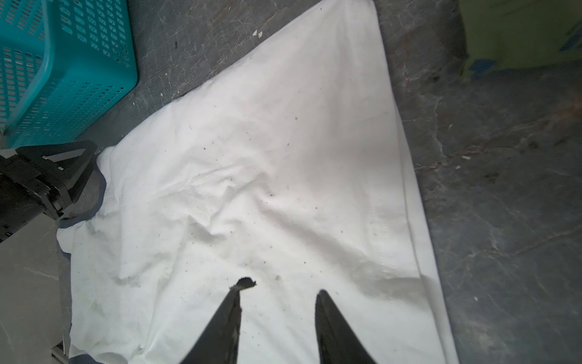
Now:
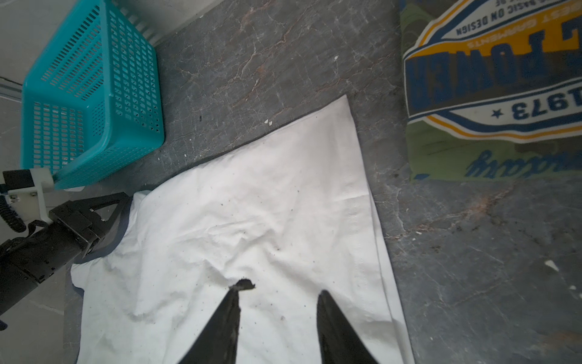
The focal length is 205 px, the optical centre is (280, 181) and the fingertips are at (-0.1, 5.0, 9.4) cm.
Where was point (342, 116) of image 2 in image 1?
[358, 2]
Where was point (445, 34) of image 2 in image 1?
out of view
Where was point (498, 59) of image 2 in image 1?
out of view
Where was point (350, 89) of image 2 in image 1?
out of view
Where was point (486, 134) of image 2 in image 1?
out of view
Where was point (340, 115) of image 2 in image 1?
[355, 0]
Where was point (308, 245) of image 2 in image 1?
[309, 187]
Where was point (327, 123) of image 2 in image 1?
[336, 15]
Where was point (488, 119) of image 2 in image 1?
out of view
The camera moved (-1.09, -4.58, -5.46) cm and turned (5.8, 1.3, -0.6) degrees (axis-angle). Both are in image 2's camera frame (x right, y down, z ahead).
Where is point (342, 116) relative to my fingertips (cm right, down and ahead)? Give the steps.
In image 1: (358, 2)
Lens distortion: small
With the camera's turn undone = (358, 2) rotated by (-5.8, -1.3, 0.6) degrees = (349, 38)
Parallax in y = 38 - 116 = -78 px
Pixels from centre = 38 - 181 = -143 px
Depth = (focal length × move down - pixels from centre × move ahead) / parallax = (205 × (-4.58) - (-143) × (-5.46)) / (-78) = (-938.9 - 780.78) / (-78) = -1719.68 / (-78) = 22.0 cm
Right of the camera ≈ 6.7 cm
Down from the camera ≈ -6.5 cm
From the fingertips = (right, down, depth) - fingertips = (6.7, -6.5, 22.0) - (-0.1, 5.0, 9.4) = (6.8, -11.5, 12.6) cm
Between the fingers? no
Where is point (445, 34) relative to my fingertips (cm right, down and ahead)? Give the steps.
In image 1: out of view, so can't triangulate
Estimated depth ≈ 17.1 cm
Right of the camera ≈ 13.9 cm
Down from the camera ≈ -11.5 cm
From the fingertips = (right, down, depth) - fingertips = (13.9, -11.5, 17.1) - (-0.1, 5.0, 9.4) = (14.0, -16.5, 7.7) cm
Between the fingers? no
